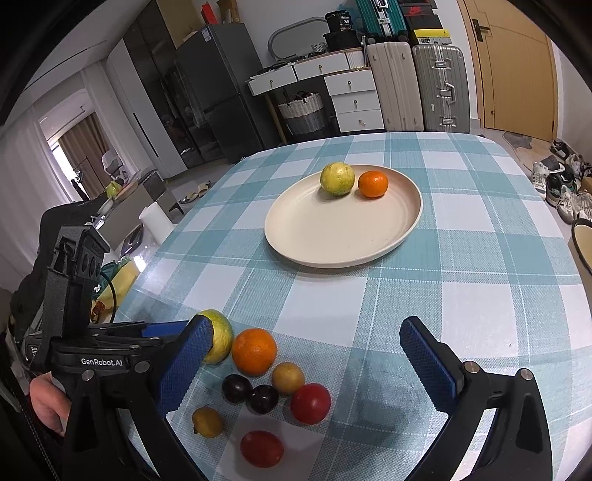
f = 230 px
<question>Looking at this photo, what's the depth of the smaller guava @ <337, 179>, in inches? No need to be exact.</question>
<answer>around 11 in</answer>
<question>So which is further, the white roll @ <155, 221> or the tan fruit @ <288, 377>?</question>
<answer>the white roll</answer>
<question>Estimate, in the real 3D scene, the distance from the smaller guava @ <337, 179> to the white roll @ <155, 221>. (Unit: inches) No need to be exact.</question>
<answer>around 21 in</answer>
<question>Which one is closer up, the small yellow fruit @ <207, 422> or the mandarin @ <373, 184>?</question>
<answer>the small yellow fruit</answer>
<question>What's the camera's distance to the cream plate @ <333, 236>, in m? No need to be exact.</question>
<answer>around 0.26 m</answer>
